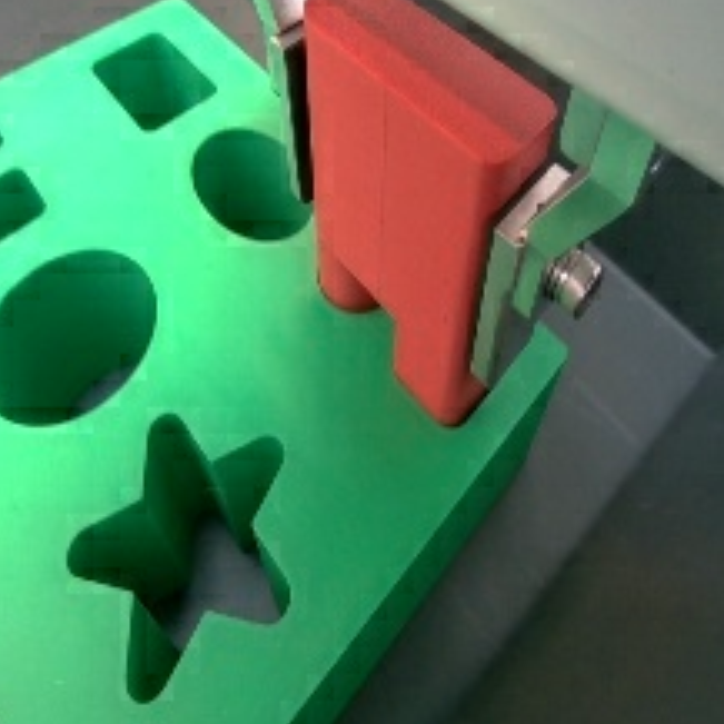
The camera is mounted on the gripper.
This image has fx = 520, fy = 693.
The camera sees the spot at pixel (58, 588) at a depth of 0.124 meters.
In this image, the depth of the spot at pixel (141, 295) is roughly 0.181 meters.
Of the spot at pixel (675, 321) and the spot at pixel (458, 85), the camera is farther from the spot at pixel (675, 321).
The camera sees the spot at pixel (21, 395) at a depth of 0.178 meters.
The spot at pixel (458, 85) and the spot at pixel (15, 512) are 0.132 meters apart.
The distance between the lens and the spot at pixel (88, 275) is 0.181 meters.
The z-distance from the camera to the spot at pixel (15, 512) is 0.133 meters.
